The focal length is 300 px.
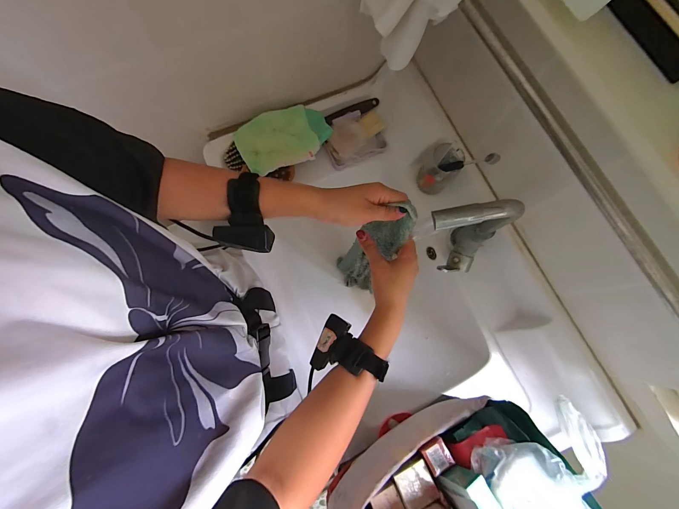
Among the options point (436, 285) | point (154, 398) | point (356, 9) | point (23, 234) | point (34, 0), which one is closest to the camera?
point (23, 234)

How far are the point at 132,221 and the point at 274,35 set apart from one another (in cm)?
39.9

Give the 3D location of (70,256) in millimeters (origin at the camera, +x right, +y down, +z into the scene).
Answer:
(-162, 1, 179)

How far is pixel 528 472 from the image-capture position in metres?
0.322

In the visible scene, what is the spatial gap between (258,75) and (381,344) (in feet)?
1.631

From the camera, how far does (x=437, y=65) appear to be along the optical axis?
575 millimetres

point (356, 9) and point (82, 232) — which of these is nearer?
point (82, 232)

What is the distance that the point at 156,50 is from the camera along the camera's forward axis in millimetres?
405

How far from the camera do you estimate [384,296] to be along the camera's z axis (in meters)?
0.374

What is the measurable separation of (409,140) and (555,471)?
22.99 inches

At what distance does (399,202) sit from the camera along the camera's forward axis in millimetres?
369

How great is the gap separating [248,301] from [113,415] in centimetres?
22.9

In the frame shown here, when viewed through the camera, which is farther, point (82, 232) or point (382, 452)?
point (382, 452)

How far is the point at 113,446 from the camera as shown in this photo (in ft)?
0.526

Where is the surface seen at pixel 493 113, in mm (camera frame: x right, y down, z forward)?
(270, -247, 520)

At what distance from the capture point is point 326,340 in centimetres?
37.9

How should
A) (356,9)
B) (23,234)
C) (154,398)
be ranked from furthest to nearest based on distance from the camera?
(356,9)
(154,398)
(23,234)

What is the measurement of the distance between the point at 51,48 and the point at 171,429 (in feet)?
1.533

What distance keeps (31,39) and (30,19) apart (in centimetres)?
2.5

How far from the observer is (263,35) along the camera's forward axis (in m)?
0.466

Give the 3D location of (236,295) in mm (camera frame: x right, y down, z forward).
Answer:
(-136, 54, 393)

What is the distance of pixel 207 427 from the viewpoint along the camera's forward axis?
0.734 ft

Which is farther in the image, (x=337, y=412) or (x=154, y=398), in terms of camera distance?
(x=337, y=412)
